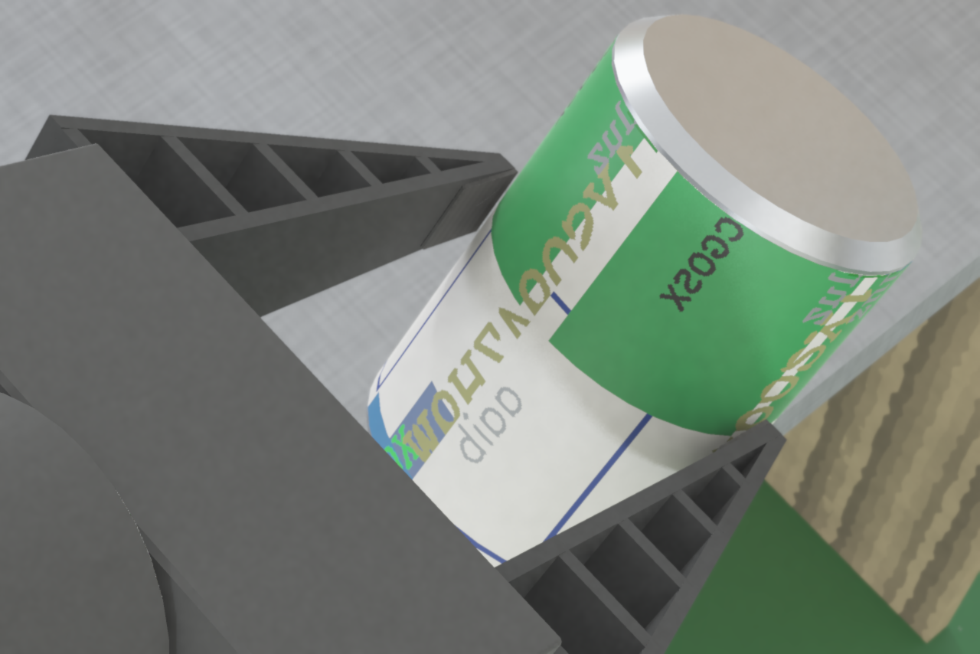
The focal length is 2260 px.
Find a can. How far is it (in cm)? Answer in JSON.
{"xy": [645, 284], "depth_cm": 43.4}
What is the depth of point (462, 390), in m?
0.46
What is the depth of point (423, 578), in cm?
33.8
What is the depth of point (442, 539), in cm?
34.7
